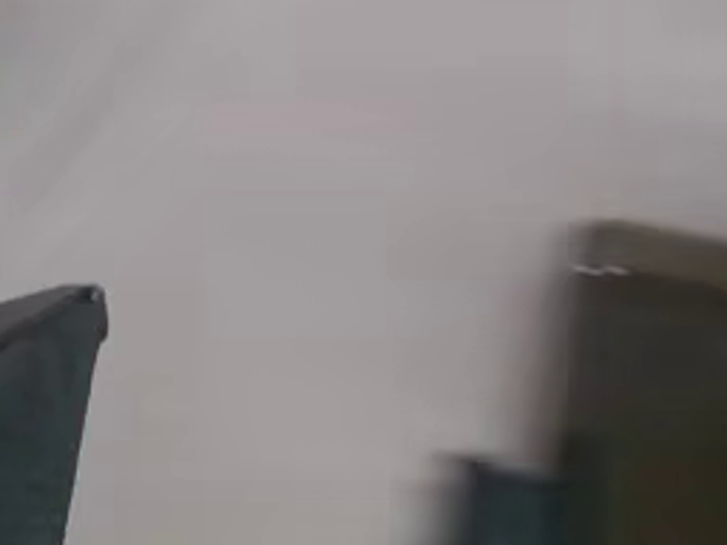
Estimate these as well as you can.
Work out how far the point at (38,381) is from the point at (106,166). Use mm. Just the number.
245
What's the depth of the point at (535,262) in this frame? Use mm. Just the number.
297
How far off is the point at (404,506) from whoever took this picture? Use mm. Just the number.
235
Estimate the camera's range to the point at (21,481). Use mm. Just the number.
81
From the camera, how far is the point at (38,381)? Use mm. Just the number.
86
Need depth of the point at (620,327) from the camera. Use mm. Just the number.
279
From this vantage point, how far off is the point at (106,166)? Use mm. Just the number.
323
